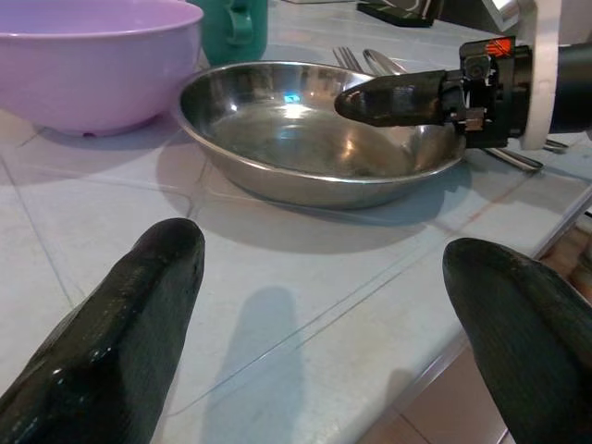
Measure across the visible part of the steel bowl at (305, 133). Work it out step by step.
Physical span ≈ 13.9 cm
Opposite edges: (178, 120), (463, 151)
Span in pixels = √((463 − 178)² + (151 − 120)²) = 287 px
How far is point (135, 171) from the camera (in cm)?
20.6
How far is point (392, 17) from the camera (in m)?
0.63
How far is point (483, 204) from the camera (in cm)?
20.5
